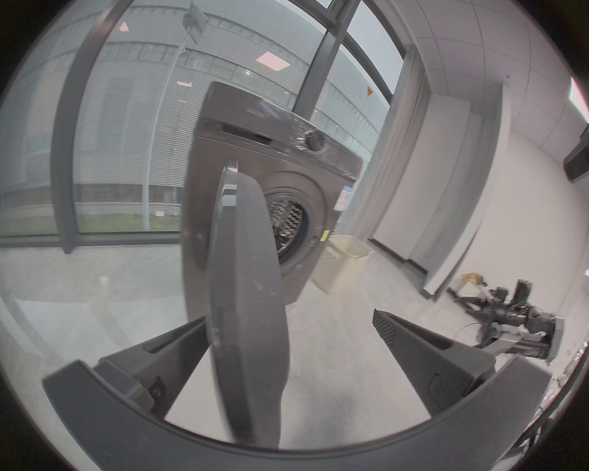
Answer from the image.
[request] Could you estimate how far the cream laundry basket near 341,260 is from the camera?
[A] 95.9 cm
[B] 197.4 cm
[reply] [A]
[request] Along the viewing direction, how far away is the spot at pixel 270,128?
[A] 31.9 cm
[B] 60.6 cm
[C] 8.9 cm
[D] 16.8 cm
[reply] [A]
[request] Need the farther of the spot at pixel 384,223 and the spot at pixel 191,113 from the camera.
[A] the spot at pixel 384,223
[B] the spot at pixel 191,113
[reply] [A]
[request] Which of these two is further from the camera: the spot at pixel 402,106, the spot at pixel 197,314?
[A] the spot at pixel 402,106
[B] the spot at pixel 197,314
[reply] [A]
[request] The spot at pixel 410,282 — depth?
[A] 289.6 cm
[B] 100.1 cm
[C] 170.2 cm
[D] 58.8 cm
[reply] [C]
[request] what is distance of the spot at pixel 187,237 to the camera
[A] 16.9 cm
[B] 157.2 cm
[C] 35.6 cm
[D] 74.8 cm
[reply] [C]
